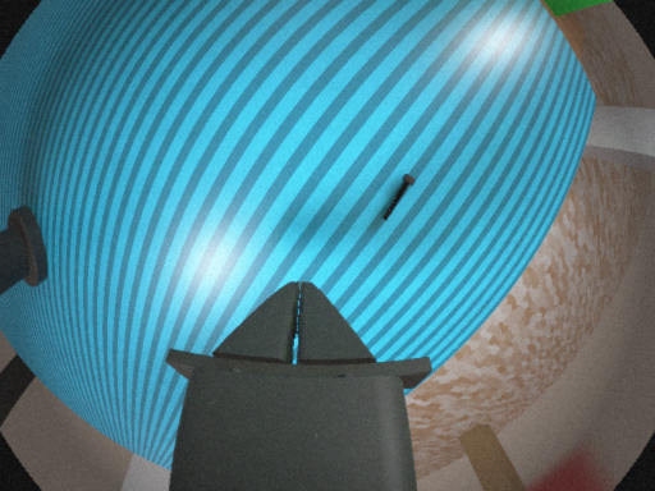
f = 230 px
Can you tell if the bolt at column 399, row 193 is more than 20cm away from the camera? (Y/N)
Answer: N
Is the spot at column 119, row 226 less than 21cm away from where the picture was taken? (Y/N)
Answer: Y
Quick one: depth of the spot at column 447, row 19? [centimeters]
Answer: 9.0
